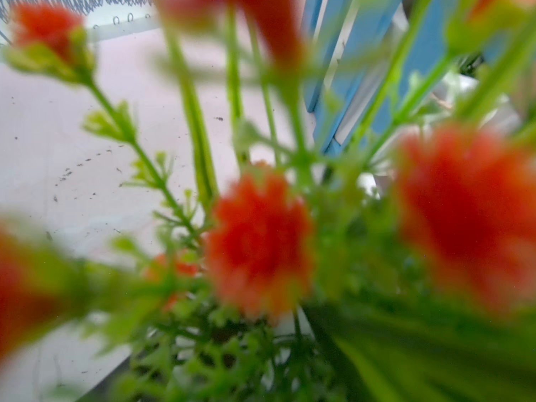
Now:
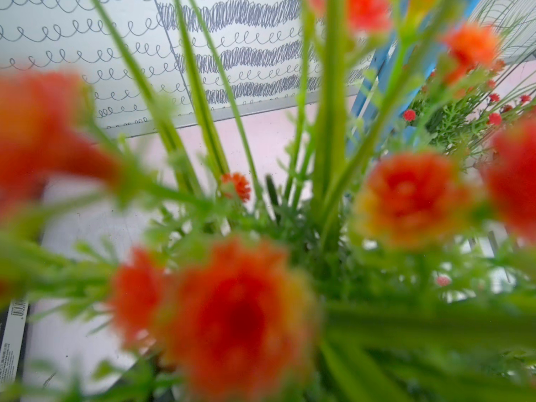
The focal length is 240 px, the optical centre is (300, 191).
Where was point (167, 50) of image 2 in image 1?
out of view
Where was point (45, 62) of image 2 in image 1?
out of view
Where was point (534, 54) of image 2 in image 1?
out of view
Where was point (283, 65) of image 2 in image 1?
out of view
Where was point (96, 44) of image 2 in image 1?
out of view
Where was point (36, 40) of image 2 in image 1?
out of view
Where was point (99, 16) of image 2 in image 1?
out of view
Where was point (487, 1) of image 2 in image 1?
out of view
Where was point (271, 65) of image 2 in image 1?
out of view
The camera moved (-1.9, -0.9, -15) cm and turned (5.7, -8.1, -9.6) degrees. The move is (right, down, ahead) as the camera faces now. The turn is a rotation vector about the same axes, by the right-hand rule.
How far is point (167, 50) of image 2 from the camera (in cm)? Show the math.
In image 1: out of view, so can't triangulate
Estimated depth ≈ 30.1 cm
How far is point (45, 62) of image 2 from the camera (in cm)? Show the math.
In image 1: out of view, so can't triangulate
Estimated depth ≈ 26.8 cm
